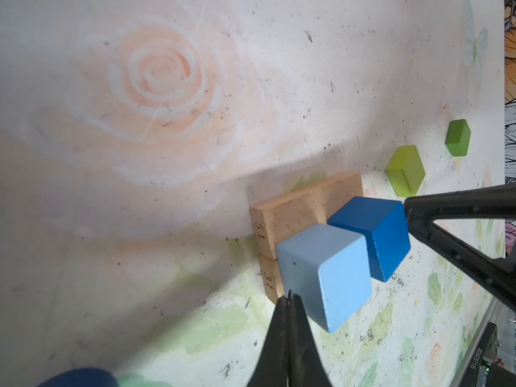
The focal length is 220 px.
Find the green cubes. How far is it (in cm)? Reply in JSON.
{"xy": [405, 169], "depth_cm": 17.4}
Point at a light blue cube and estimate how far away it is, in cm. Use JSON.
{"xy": [322, 268], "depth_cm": 8.4}
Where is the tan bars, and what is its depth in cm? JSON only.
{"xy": [302, 207], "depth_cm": 11.5}
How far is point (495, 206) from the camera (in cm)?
10.4
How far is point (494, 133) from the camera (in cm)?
37.4
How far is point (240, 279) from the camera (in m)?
0.112
